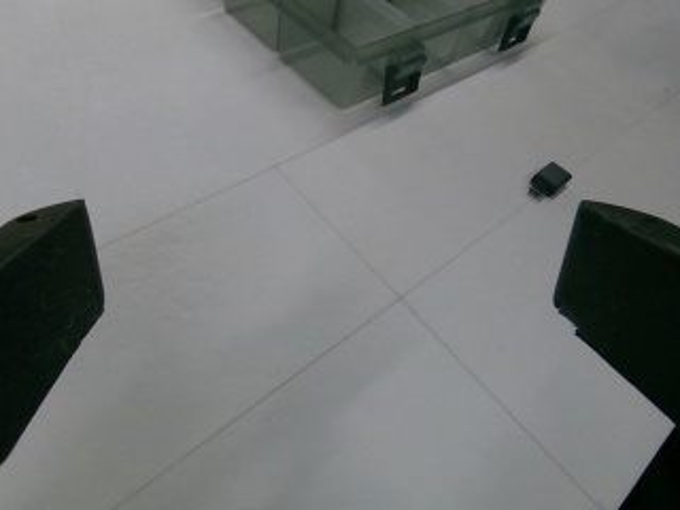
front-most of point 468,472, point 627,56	point 468,472
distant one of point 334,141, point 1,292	point 334,141
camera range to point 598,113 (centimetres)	32
